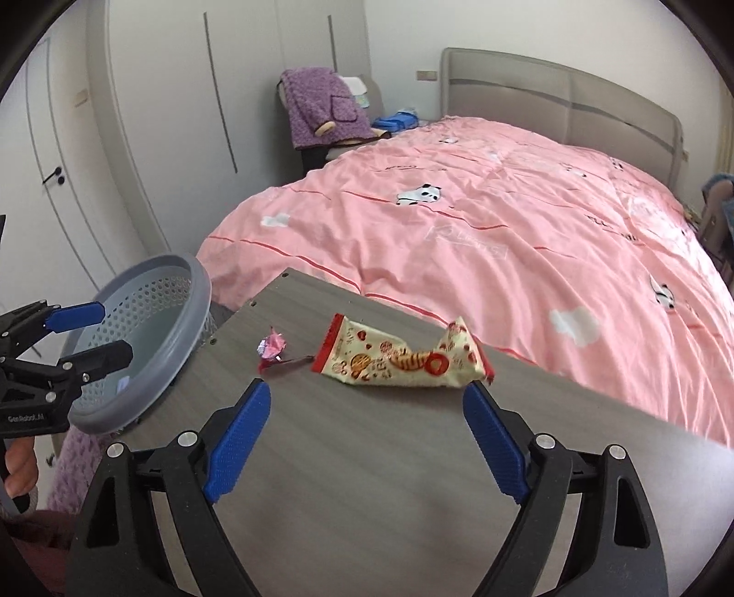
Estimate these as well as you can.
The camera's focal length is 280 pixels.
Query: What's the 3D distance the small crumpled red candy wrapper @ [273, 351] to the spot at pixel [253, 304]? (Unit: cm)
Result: The spot at pixel [253, 304] lies at a distance from the small crumpled red candy wrapper @ [273, 351] of about 9.1 centimeters.
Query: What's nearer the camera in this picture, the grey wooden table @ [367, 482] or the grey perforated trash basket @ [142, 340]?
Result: Of the grey wooden table @ [367, 482] and the grey perforated trash basket @ [142, 340], the one in front from the camera's view is the grey wooden table.
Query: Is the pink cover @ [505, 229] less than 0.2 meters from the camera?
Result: no
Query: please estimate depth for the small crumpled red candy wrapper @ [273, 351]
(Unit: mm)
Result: The camera sees the small crumpled red candy wrapper @ [273, 351] at a depth of 206 millimeters.
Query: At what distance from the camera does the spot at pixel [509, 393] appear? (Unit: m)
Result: From where the picture was taken, the spot at pixel [509, 393] is about 0.180 meters away.
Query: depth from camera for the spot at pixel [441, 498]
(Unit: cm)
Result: From the lens, the spot at pixel [441, 498] is about 13.7 centimeters away.
